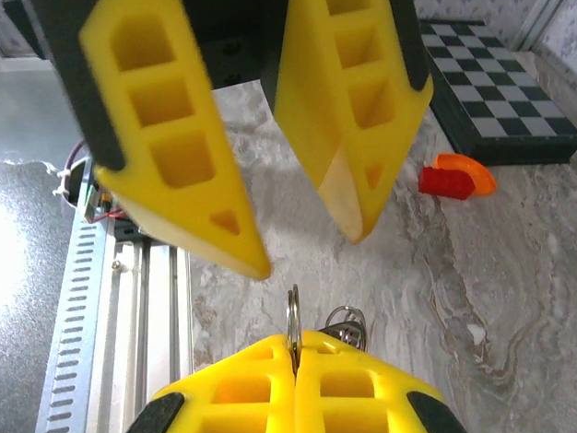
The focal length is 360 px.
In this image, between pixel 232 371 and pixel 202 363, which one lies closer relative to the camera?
pixel 232 371

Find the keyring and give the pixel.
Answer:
(293, 312)

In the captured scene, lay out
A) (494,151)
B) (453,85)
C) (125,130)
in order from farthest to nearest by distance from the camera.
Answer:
1. (453,85)
2. (494,151)
3. (125,130)

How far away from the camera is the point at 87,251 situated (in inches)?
15.82

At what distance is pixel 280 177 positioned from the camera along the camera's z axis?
48.5 cm

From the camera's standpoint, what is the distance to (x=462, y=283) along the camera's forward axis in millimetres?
409

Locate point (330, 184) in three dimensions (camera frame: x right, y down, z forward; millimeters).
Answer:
(11, -8, 95)

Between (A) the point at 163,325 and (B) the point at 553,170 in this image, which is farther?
(B) the point at 553,170

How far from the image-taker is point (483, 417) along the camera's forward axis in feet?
1.08

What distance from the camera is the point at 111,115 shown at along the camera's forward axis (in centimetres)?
6.6

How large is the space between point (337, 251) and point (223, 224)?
0.36 metres

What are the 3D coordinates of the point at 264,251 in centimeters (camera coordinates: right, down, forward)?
(-0.5, 0.7, 7.5)

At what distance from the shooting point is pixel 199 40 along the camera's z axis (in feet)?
0.37

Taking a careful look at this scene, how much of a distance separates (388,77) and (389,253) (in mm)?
366

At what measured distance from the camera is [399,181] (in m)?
0.49

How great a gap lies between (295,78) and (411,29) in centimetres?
3.1

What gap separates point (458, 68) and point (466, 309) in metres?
0.42

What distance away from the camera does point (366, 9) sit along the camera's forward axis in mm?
79
